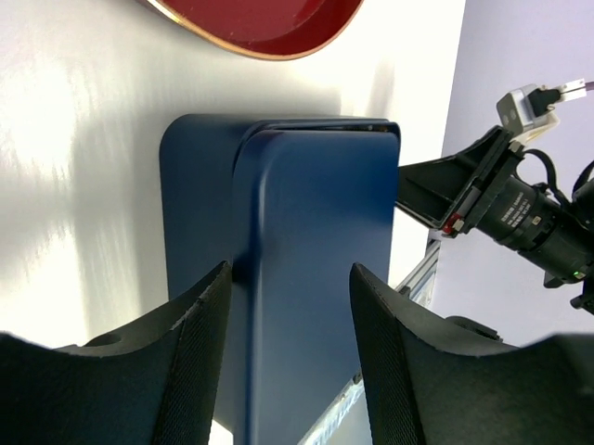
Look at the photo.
Prompt: Left or right: which way must the jaws travel to line up with the red plate near (x=273, y=30)?
Response: Left

Prompt: Along the tool's pointing axis, how far past the tip is the red plate near (x=273, y=30)? Give it in inches. Round it. Write numbers in words.
Response: Six inches

